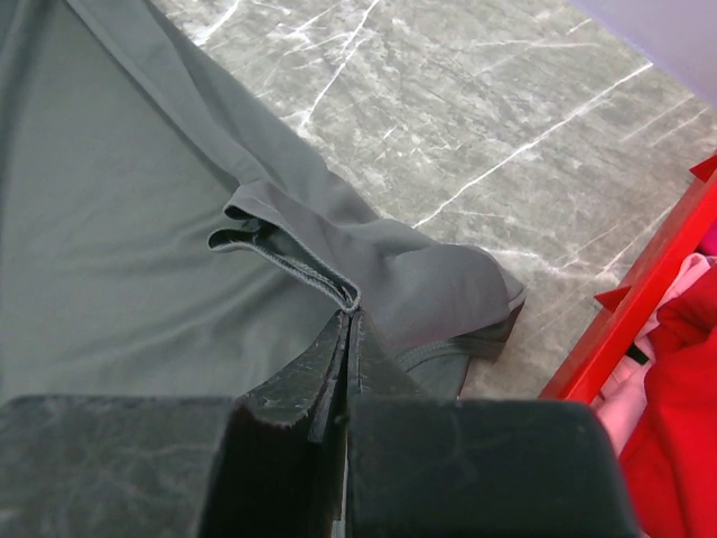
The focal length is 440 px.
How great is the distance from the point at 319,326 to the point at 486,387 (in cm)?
12.9

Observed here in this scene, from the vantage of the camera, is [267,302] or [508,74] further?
[508,74]

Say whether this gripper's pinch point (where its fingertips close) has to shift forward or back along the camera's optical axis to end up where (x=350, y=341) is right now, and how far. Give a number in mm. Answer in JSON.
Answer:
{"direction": "back", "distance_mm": 36}

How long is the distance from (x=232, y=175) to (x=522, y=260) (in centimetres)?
23.1

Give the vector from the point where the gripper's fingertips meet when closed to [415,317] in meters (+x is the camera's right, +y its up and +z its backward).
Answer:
(0.032, -0.010, -0.099)

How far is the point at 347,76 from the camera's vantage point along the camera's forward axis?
368 millimetres

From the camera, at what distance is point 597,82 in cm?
38.6

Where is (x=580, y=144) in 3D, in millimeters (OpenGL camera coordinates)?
(181, 104, -370)

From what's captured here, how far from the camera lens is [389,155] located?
355 mm

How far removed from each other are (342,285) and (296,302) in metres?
0.16

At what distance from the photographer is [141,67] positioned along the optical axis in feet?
1.14

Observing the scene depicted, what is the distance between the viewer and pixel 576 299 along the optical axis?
34.0 centimetres

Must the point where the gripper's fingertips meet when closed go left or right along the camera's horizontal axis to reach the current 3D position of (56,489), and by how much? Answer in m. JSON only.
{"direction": "left", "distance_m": 0.016}

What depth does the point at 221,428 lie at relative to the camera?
0.107ft

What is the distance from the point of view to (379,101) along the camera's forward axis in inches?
14.36

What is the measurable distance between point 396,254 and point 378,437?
247mm

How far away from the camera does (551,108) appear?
37.6 centimetres

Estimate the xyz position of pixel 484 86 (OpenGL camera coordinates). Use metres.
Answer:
(0.100, 0.154, -0.376)

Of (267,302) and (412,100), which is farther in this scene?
(412,100)

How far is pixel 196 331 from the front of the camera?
0.31m

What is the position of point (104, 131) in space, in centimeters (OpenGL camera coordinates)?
(-20.4, 10.5, -33.9)

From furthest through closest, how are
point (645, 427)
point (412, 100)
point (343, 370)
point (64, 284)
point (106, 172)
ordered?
point (412, 100)
point (106, 172)
point (64, 284)
point (645, 427)
point (343, 370)

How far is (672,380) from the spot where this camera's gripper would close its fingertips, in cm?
17.3

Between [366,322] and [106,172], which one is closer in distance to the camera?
[366,322]

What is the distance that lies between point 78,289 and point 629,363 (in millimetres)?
379

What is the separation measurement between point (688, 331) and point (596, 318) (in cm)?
7.4

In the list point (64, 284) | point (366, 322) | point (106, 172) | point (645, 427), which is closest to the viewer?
point (366, 322)
